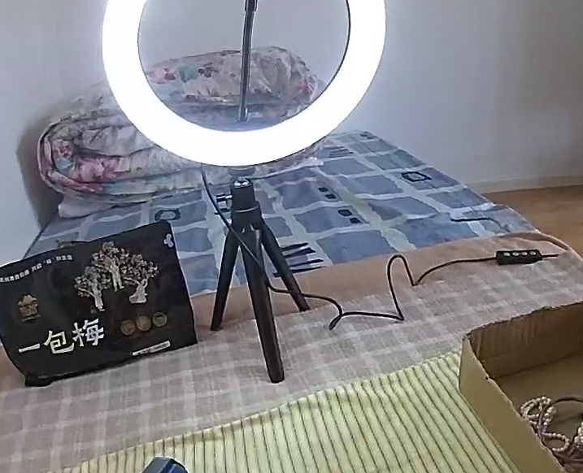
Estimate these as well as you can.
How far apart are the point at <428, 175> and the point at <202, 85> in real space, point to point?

around 58.9 cm

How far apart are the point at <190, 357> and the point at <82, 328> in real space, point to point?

around 13.2 cm

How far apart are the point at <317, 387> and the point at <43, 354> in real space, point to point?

around 32.3 cm

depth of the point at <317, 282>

around 67.7 cm

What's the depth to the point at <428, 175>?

around 120.2 cm

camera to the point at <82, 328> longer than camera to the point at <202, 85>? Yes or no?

no

